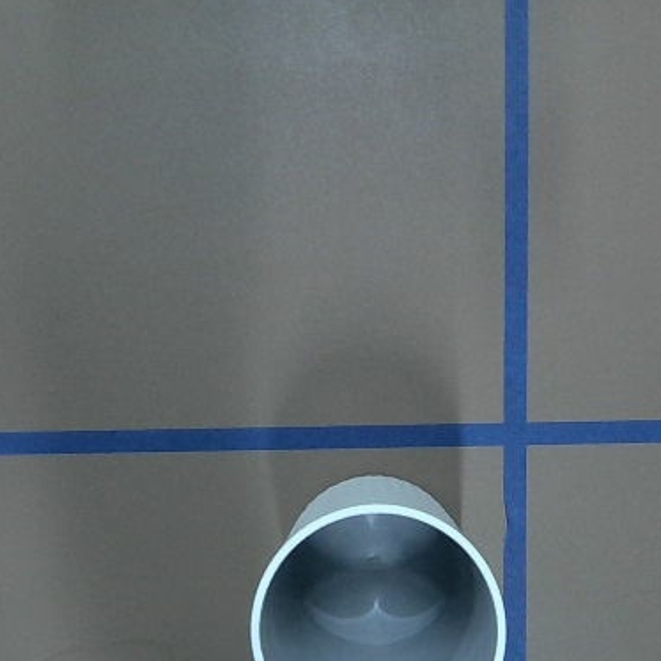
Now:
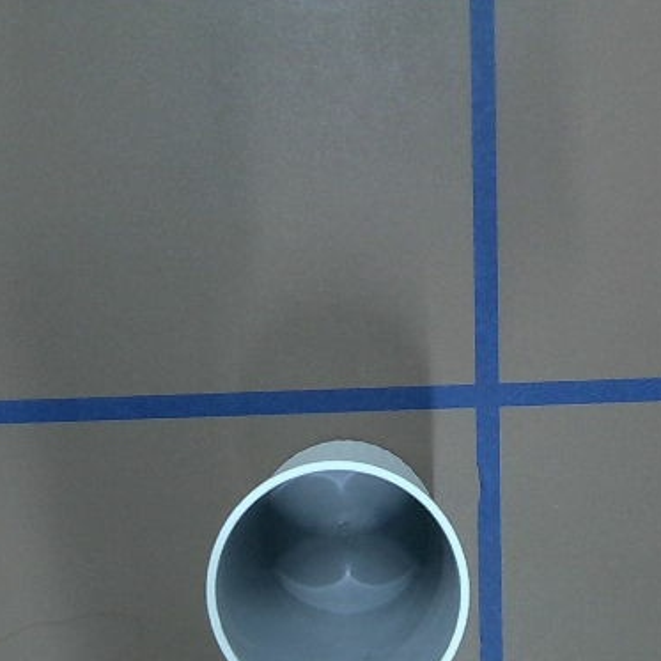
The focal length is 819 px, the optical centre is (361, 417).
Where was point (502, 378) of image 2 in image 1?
[530, 417]
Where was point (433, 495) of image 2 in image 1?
[463, 531]
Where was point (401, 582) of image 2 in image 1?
[429, 614]
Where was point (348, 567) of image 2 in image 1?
[376, 600]
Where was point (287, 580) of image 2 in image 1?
[317, 611]
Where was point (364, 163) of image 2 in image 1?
[399, 207]
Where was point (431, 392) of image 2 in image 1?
[460, 430]
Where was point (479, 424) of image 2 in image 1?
[506, 462]
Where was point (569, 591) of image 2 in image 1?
[592, 625]
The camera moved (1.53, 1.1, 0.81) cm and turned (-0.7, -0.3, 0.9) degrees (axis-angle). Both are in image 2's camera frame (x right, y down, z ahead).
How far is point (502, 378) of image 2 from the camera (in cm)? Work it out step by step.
Same point in image 1: (530, 417)
Lens distortion: small
Corrected for the turn = (530, 417) rotated by (0.7, 0.3, -0.9) degrees = (534, 404)
Disparity in x = 534 - 502 = 32 px
Pixels from centre = 534 - 361 = 173 px
Depth = (focal length * move right - pixels from centre * move ahead) / disparity = (819 * 1.53 - 173 * 0.81) / 32 = (1253.07 - 140.13) / 32 = 1112.94 / 32 = 34.8 cm
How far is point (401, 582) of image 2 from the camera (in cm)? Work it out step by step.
Same point in image 1: (429, 614)
Lens distortion: small
Corrected for the turn = (429, 614) rotated by (0.7, 0.3, -0.9) degrees = (436, 602)
Disparity in x = 436 - 401 = 35 px
Pixels from centre = 436 - 361 = 75 px
Depth = (focal length * move right - pixels from centre * move ahead) / disparity = (819 * 1.53 - 75 * 0.81) / 35 = (1253.07 - 60.75) / 35 = 1192.32 / 35 = 34.1 cm
